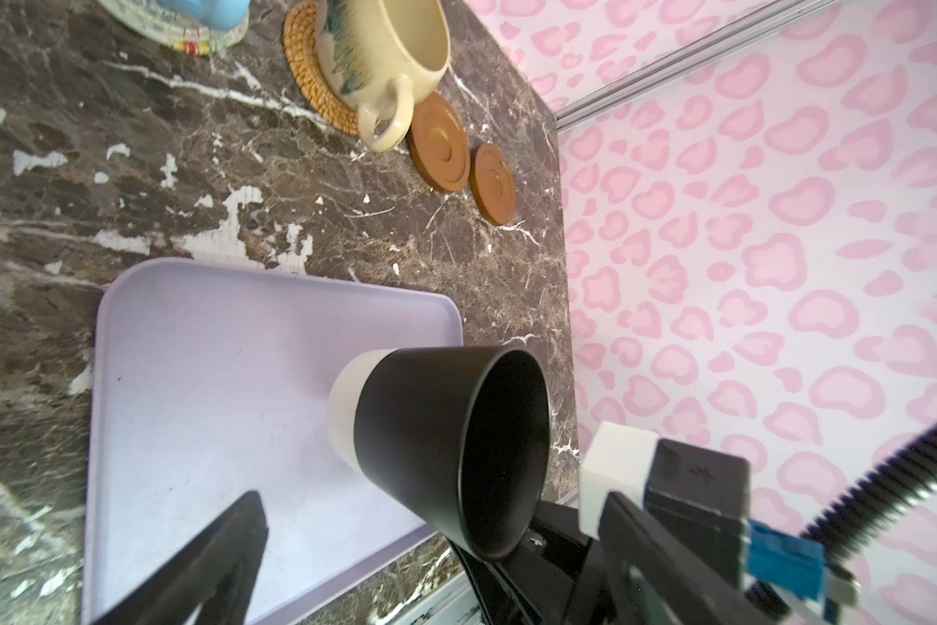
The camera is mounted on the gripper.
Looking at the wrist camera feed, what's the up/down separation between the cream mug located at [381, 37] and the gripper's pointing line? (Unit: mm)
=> In the wrist view, the vertical jog that puts the tool tip in line with the cream mug is 137 millimetres up.
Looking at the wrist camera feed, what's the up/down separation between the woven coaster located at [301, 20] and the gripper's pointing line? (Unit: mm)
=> In the wrist view, the vertical jog that puts the tool tip in line with the woven coaster located at [301, 20] is 160 millimetres up.
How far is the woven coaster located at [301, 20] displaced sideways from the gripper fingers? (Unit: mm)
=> The lateral move that lines the hand up with the woven coaster located at [301, 20] is 104 millimetres left.
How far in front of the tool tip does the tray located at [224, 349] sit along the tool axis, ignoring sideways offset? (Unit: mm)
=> For the fingertips to be even with the tray, the arm must advance 134 millimetres.
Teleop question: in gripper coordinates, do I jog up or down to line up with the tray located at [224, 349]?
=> In gripper coordinates, the vertical direction toward the tray located at [224, 349] is down.
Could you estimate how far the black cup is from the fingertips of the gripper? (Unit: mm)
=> Distance from the claw tips to the black cup is estimated at 51 millimetres.
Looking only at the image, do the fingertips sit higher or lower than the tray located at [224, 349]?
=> In the image, the fingertips appear lower than the tray located at [224, 349].
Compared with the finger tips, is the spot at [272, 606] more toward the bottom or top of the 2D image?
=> The spot at [272, 606] is nearer the bottom of the 2D image than the finger tips.
